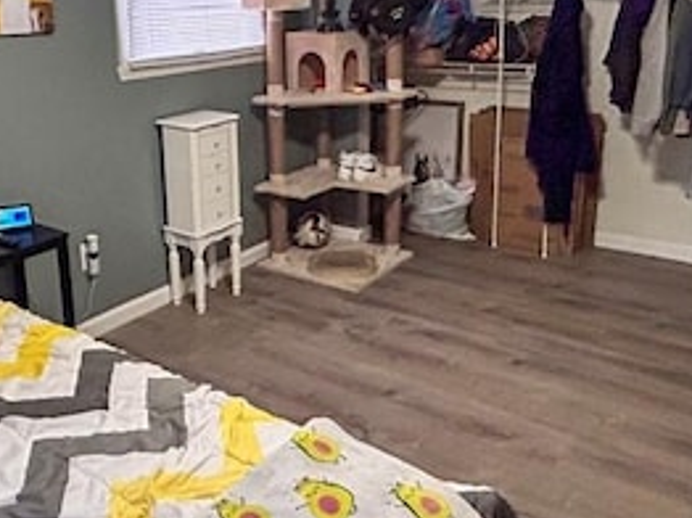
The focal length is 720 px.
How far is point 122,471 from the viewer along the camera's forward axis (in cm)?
136

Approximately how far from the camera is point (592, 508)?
2.29m

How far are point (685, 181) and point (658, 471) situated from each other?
2.10 m

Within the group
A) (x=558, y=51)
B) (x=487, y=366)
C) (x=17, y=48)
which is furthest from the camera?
(x=558, y=51)

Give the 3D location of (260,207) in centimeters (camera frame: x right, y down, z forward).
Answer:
(-51, -30, 408)

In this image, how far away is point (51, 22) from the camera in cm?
267

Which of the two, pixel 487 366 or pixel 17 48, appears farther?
pixel 487 366

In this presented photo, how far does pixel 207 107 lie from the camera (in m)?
3.57

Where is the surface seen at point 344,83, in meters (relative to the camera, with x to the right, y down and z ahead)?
(-0.03, -0.97, 3.90)

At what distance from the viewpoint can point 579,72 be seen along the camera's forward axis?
3.88 metres

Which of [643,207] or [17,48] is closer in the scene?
[17,48]

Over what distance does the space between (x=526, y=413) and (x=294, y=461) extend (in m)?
1.55

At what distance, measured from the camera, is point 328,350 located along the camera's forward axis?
3.11m

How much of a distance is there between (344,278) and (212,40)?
1.40 m

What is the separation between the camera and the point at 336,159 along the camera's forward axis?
4316mm

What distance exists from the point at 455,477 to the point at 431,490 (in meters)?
1.05

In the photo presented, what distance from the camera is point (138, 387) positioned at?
1.65 meters

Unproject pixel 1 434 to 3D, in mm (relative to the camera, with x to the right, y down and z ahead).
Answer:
(-725, 365, 1454)

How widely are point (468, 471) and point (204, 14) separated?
240cm

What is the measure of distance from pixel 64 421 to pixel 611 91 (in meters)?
3.25

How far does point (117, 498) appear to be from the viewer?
1.29 metres

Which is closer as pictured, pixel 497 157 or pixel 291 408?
pixel 291 408

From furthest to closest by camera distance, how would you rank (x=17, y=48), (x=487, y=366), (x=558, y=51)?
(x=558, y=51)
(x=487, y=366)
(x=17, y=48)
